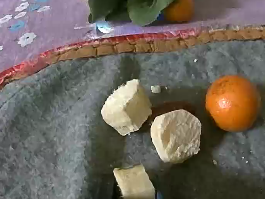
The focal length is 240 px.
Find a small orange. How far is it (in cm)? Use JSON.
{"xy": [180, 6], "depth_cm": 20.5}
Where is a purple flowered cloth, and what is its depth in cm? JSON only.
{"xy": [37, 21], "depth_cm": 25.6}
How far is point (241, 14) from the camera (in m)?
0.23
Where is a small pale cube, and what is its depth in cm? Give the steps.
Location: (132, 189)
Opposite edges: (120, 194), (154, 187)
Apparent size = √((154 - 120)² + (194 - 187)²) = 35 px
Real size ≈ 1.5 cm
Depth = focal length × real size / apparent size = 240 × 1.5 / 35 = 10.3 cm
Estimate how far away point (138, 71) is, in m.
0.18
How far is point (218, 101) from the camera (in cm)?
12.6
